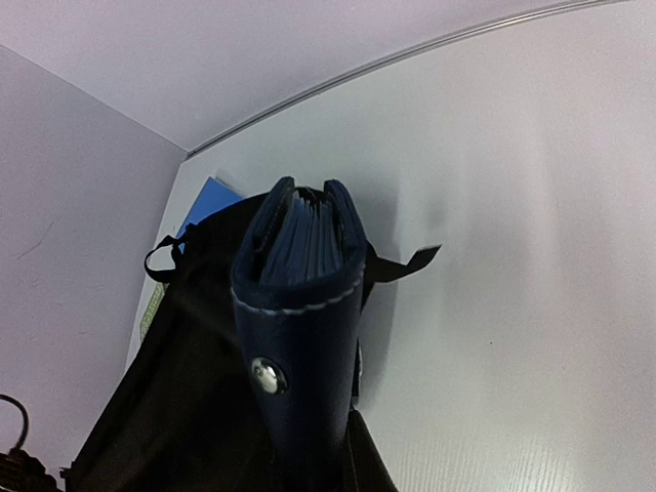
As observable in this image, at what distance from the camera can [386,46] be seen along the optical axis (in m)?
0.494

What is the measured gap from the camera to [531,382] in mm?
234

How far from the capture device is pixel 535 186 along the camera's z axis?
0.286 m

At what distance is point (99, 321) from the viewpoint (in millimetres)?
685

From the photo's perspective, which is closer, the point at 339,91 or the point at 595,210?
the point at 595,210

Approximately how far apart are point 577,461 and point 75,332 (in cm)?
86.4

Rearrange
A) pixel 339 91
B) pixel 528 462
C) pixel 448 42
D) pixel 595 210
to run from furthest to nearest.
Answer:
pixel 339 91 > pixel 448 42 > pixel 595 210 > pixel 528 462

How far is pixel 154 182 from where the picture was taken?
0.825 meters

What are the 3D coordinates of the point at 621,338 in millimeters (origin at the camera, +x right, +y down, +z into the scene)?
(232, 71, 197)

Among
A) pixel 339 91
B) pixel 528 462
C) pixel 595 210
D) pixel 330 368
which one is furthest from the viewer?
pixel 339 91

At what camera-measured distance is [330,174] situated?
1.547 feet

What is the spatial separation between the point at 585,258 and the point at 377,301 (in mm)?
206

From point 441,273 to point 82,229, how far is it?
0.740 meters

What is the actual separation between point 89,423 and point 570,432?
2.883ft

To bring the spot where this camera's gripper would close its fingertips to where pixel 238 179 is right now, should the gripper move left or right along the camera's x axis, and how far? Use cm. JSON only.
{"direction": "left", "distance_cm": 15.3}

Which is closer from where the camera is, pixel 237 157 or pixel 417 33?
pixel 417 33

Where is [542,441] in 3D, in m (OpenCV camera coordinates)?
(0.173, 0.152, 0.209)

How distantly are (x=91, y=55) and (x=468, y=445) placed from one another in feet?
2.887

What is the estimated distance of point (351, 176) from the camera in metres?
0.445

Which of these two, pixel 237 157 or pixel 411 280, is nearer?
pixel 411 280

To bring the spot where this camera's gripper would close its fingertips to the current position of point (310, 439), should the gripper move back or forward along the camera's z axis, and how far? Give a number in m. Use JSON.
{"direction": "back", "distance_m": 0.032}

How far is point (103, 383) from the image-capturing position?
66.7 centimetres

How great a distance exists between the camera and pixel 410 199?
374 mm

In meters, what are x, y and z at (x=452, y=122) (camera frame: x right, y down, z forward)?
(0.152, -0.143, 0.371)

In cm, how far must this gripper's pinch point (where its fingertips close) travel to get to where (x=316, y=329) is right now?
5.8

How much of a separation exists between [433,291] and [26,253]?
764mm

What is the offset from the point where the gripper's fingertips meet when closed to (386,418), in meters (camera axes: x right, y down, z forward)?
(0.060, 0.110, 0.208)
